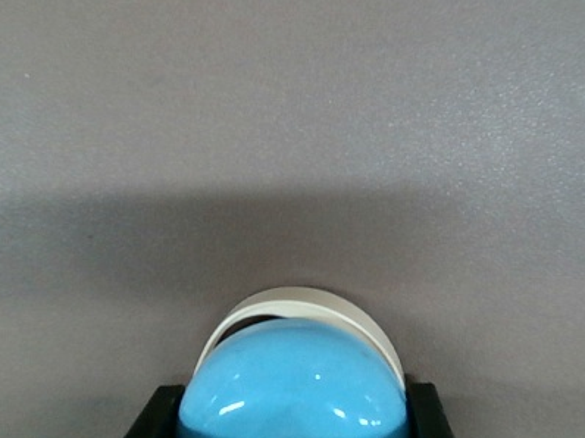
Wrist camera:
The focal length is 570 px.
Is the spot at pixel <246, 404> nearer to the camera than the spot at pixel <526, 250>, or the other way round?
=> spot at pixel <246, 404>
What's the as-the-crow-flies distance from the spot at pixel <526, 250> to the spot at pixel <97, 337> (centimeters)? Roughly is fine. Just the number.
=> 12
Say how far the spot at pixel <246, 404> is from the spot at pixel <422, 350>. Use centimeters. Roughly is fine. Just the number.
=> 6
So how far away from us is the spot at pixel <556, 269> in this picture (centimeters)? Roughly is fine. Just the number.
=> 15
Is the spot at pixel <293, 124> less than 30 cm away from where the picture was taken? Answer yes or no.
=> yes
